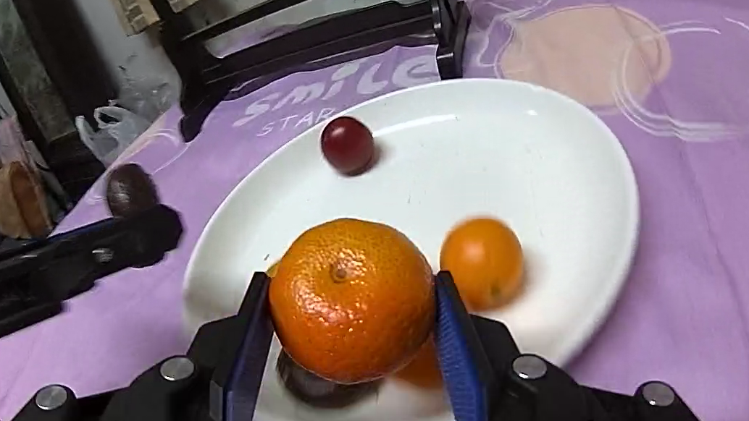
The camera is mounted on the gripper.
the mandarin at 351,291 real width ... 4 cm
front-most of the mandarin at 351,291, the white oval plate at 520,153 ... the mandarin
d(the white oval plate at 520,153, the mandarin at 351,291) ... 20 cm
